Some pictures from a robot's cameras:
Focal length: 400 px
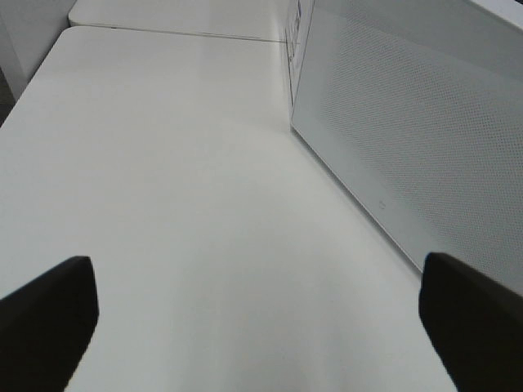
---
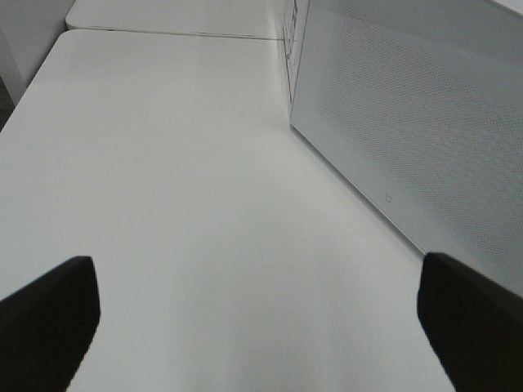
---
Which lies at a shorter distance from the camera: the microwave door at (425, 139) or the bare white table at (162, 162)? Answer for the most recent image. microwave door
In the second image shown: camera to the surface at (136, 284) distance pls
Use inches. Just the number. 14.5
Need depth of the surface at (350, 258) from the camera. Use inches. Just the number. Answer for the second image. 15.9
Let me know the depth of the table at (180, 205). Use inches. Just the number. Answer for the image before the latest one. 17.1
